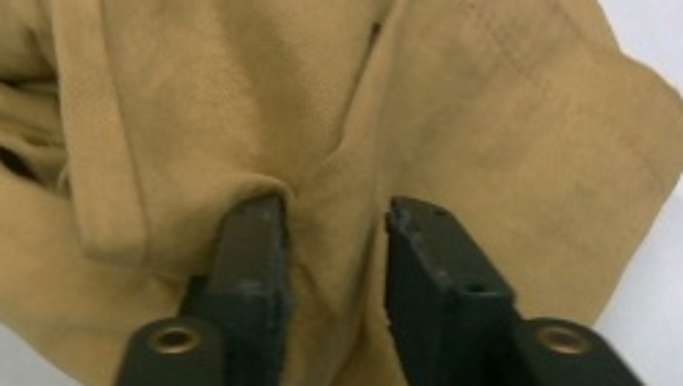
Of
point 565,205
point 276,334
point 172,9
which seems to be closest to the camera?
point 276,334

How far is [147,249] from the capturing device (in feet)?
0.29

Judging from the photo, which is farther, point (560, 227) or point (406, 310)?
point (560, 227)

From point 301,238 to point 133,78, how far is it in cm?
3.7

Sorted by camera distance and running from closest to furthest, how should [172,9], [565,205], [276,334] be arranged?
[276,334] → [172,9] → [565,205]

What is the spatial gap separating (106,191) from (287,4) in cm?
4.1

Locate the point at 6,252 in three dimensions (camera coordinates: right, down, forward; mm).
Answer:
(-54, 10, 92)

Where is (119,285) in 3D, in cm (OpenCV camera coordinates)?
(-3.6, 1.5, 9.5)

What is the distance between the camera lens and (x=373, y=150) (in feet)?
0.32

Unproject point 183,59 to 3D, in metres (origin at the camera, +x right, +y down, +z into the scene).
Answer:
(-0.026, -0.022, 0.095)

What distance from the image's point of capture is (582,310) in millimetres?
122

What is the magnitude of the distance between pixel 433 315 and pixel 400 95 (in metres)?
0.04

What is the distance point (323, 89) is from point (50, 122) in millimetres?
54

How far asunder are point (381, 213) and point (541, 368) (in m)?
0.04

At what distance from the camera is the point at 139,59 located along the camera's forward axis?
3.68 inches

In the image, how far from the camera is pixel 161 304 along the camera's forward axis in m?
0.10

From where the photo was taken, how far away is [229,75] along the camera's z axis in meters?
0.10

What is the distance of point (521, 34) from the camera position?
4.58 inches

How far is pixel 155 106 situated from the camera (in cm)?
9.4

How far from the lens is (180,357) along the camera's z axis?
63 mm

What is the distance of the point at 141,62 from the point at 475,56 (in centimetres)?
5.8

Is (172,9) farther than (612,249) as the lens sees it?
No

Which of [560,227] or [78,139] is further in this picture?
[560,227]
